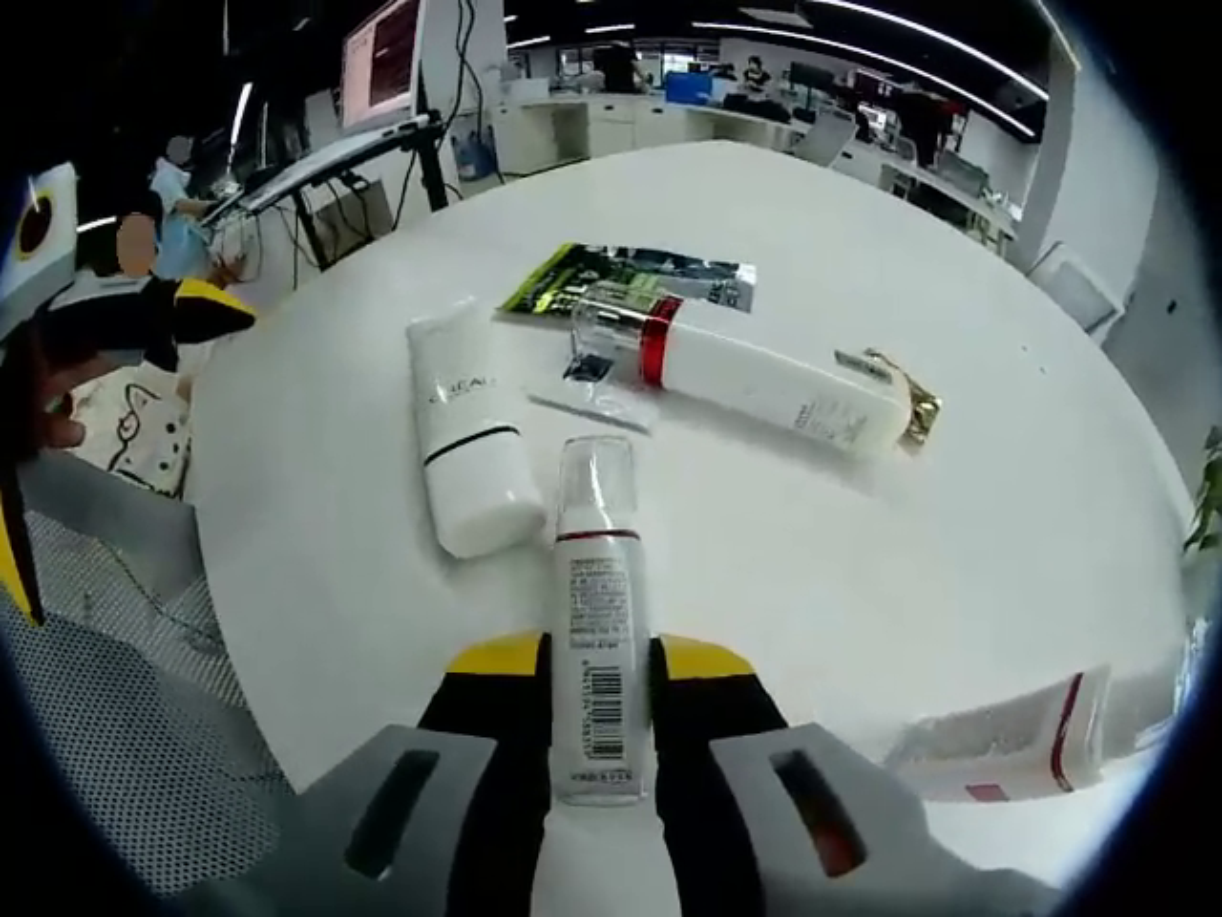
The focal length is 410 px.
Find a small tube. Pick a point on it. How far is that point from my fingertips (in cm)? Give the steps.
Where the fingertips would meet: pixel (638, 625), depth ≈ 12.8 cm
Small tube: pixel (600, 614), depth ≈ 10.8 cm
Ahead = object depth - fingertip depth = 10.8 - 12.8 = -2.0 cm
Right of the fingertips ≈ -1.2 cm
Down from the fingertips ≈ -1.2 cm
Straight-line distance = sqrt(ahead^2 + right^2 + down^2) = sqrt((-2.0)^2 + (-1.2)^2 + (-1.2)^2) = 2.6 cm
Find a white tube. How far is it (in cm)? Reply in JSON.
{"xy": [464, 432], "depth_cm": 14.9}
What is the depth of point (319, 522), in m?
0.161
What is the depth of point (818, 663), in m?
0.120
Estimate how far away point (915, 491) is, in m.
0.159
